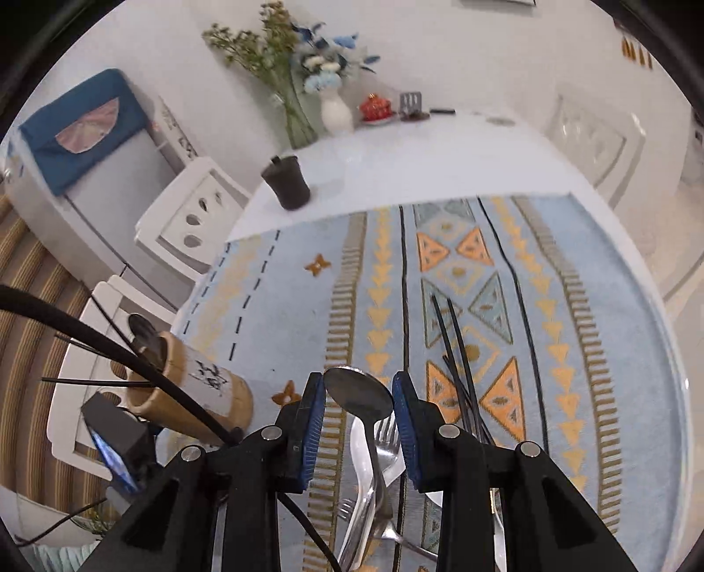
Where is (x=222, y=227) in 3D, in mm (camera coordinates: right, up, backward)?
(-351, 229, -646)

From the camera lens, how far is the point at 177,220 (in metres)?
0.526

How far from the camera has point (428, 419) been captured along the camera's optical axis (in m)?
0.082

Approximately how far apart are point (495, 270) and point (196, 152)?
37.50 inches

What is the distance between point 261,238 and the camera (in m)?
0.492

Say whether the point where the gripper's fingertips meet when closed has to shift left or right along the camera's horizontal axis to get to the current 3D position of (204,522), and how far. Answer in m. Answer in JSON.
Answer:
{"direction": "left", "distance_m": 0.040}

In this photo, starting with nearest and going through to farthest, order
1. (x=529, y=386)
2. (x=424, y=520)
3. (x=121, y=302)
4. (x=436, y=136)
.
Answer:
(x=424, y=520) < (x=529, y=386) < (x=121, y=302) < (x=436, y=136)

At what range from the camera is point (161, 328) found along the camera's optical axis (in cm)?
45.0

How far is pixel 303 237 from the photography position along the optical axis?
44.8 cm

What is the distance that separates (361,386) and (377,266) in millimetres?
256

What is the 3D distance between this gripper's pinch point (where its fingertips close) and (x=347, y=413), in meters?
0.140

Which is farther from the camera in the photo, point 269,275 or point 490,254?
point 269,275

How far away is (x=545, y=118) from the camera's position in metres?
0.504

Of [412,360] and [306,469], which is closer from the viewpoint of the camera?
[306,469]

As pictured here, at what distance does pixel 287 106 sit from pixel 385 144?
36.1cm

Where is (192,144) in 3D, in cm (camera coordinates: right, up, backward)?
(-54.1, 56.7, -66.4)

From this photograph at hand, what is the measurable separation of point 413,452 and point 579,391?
0.231 metres

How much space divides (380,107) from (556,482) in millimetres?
877

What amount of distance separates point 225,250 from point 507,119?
842mm

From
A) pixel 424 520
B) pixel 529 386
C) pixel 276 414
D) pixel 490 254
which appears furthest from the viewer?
pixel 490 254

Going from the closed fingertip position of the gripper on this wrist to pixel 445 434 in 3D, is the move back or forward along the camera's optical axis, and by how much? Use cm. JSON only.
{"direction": "back", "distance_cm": 5.8}

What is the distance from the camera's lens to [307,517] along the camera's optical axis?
7.93 inches

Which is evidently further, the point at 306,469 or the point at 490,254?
the point at 490,254

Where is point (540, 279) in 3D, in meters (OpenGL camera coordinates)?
(0.215, 0.038, -0.255)

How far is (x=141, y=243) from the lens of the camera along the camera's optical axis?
43.7 centimetres

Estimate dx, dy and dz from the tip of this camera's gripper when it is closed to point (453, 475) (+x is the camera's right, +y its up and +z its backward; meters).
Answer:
(0.024, -0.005, 0.073)

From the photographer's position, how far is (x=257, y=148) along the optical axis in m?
0.700
